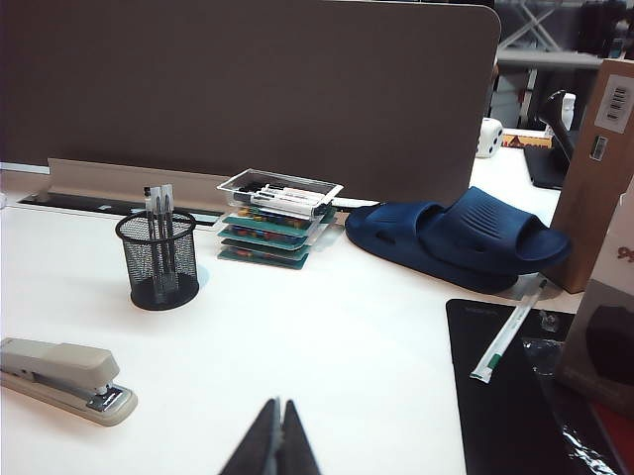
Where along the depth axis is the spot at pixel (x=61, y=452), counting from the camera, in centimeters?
38
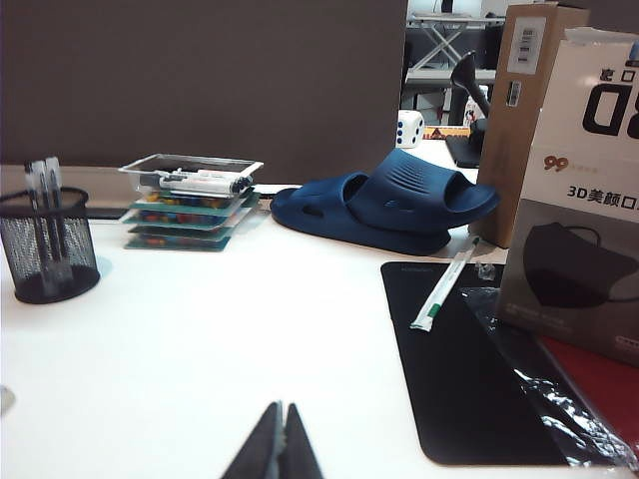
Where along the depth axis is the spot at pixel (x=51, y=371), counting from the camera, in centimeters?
38
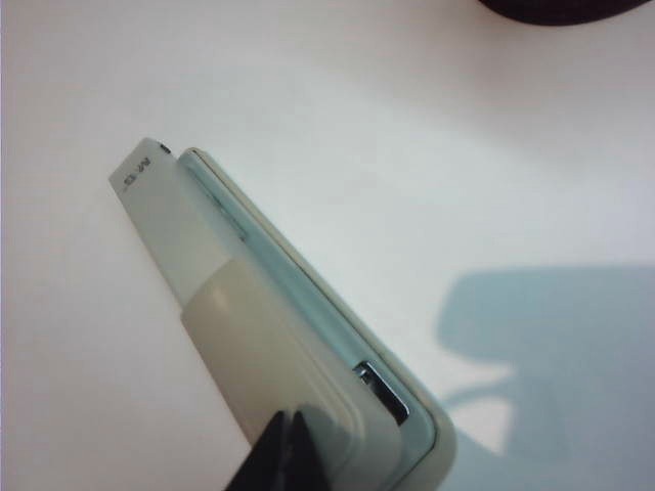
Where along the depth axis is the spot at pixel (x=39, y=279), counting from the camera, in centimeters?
23
